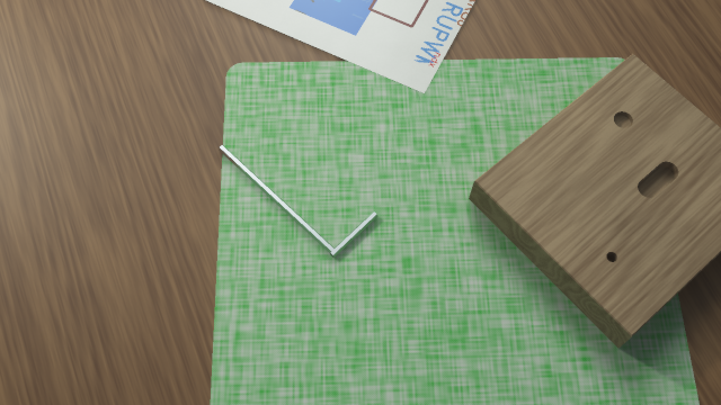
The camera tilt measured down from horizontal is 65 degrees.
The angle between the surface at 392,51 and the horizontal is 0 degrees.
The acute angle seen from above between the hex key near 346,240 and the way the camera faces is 47 degrees.
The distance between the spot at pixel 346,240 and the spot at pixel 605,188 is 5 inches.
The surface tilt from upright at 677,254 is 90 degrees.
